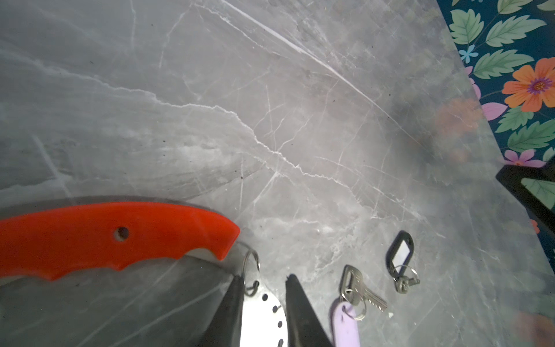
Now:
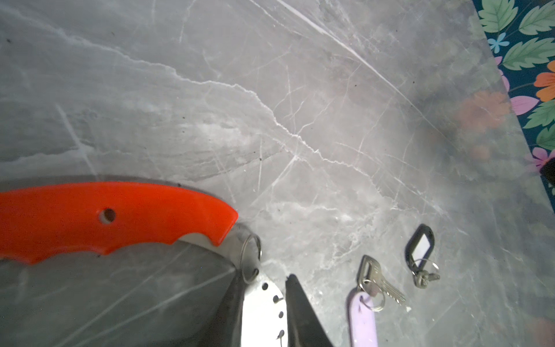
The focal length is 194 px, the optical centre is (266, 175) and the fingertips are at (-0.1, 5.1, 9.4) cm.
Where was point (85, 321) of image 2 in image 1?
out of view
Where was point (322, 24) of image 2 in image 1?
[300, 44]
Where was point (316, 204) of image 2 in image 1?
[298, 218]
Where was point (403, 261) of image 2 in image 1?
[384, 268]
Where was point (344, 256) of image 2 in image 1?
[327, 267]
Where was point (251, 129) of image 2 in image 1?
[232, 149]
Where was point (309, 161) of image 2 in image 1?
[290, 177]
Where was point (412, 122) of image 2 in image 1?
[389, 133]
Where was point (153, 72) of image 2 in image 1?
[133, 98]
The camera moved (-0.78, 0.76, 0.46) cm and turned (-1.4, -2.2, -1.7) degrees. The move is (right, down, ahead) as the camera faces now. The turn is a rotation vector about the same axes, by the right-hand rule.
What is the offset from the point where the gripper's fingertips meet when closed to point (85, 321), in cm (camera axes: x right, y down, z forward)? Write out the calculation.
Match in image 1: out of view, so can't triangulate
Depth by eye ≈ 8.1 cm
Right of the camera ≈ -7.5 cm
Down from the camera ≈ 5.7 cm
From the fingertips = (right, down, depth) - fingertips = (-7.5, 5.7, 8.1) - (-0.1, 5.1, 9.4) = (-7.4, 0.6, -1.3) cm
If I closed now, would that point be between the fingertips? no
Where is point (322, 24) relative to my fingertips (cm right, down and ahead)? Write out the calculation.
Match in image 1: (300, 44)
Lens distortion: small, but non-square pixels can throw off triangulation
Depth by eye ≈ 17.8 cm
Right of the camera ≈ 5.2 cm
Down from the camera ≈ -13.0 cm
From the fingertips = (right, down, depth) - fingertips = (5.2, -13.0, 17.8) - (-0.1, 5.1, 9.4) = (5.3, -18.1, 8.4) cm
If I closed now, would that point be between the fingertips? no
